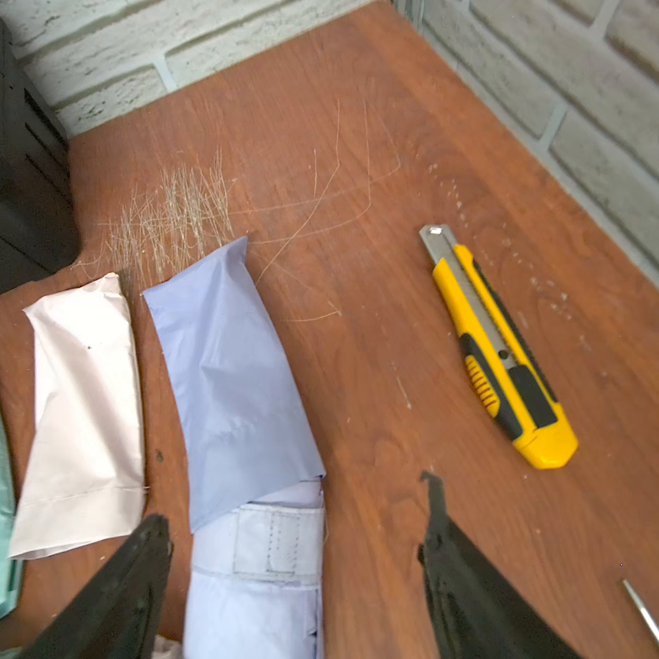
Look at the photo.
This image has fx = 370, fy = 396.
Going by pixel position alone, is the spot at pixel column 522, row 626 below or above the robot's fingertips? below
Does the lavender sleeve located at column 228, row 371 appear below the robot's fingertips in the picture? no
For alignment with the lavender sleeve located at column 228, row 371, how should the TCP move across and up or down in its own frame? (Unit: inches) 1.8 to the left / 1.4 down
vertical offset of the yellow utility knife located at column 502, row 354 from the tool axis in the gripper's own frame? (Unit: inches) 1.0 down
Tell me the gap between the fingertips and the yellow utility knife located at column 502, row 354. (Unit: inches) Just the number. 7.1
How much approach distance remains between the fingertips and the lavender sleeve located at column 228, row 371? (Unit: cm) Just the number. 12.4
